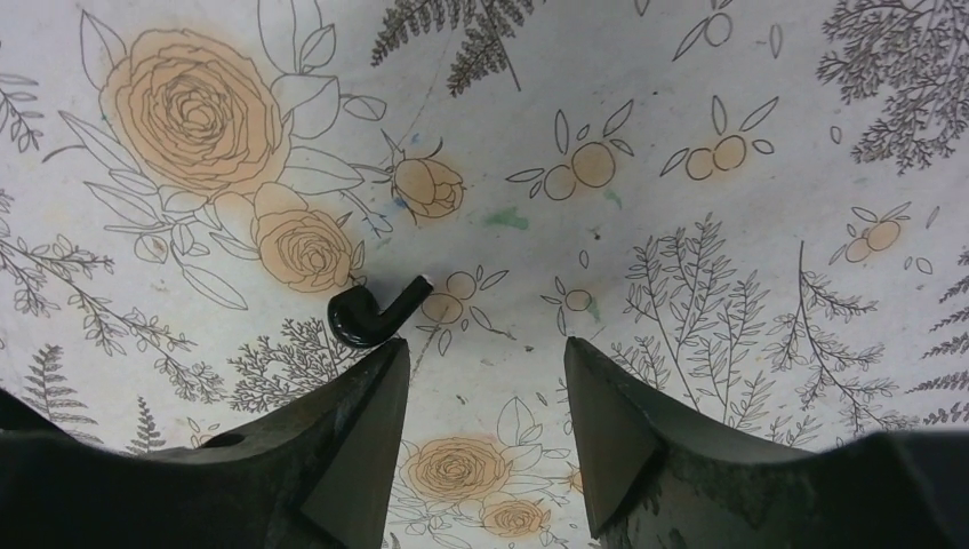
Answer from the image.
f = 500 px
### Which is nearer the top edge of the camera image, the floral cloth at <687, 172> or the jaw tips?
The floral cloth at <687, 172> is closer to the top edge than the jaw tips.

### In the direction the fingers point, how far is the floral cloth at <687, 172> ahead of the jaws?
Depth-wise, along the approach, the floral cloth at <687, 172> lies in front of the fingers by 2.6 cm.

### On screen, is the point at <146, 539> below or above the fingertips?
The point at <146, 539> appears below the fingertips in the image.

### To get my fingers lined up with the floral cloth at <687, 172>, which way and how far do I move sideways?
The left/right displacement of the floral cloth at <687, 172> relative to the tool tip is 5.4 cm to the right.

